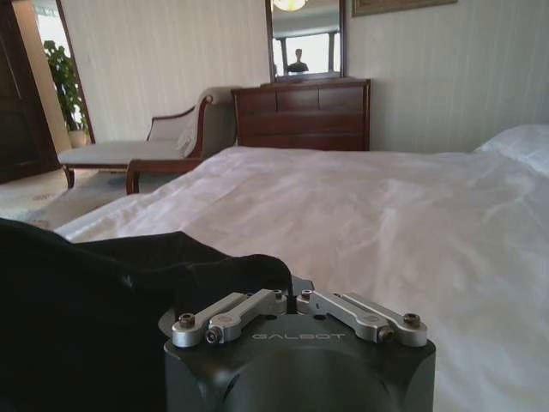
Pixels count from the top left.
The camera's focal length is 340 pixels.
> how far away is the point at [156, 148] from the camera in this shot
3.24 m
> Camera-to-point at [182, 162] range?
1.58 m
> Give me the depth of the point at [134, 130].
3.87 m
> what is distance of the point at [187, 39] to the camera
3.32 m
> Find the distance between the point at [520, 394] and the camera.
0.30 m
